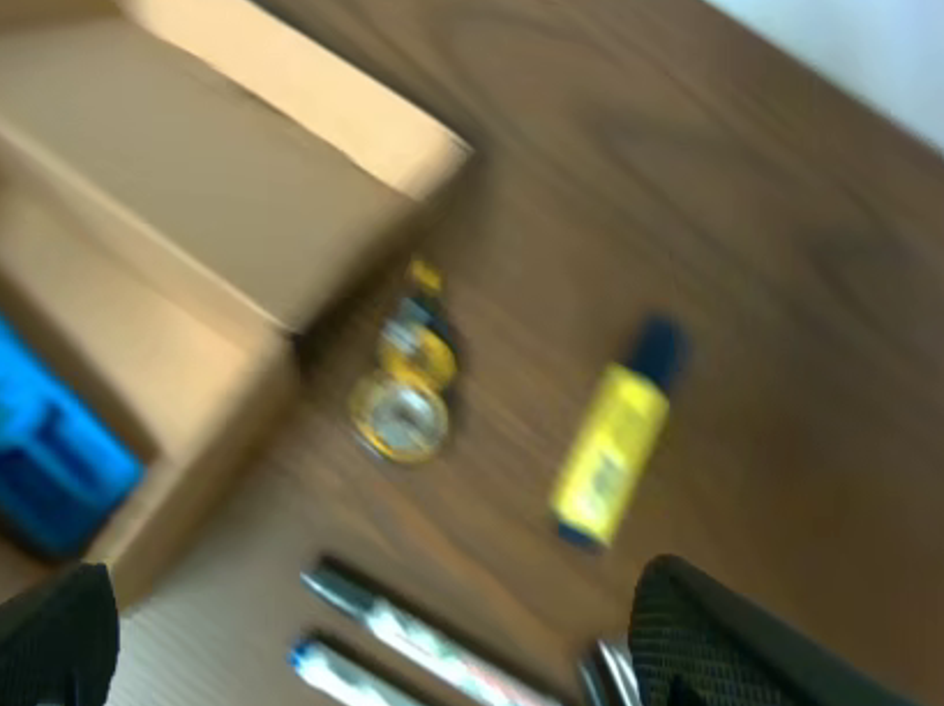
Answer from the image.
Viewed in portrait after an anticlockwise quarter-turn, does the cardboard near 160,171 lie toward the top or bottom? bottom
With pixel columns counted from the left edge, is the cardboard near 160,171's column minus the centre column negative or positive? negative
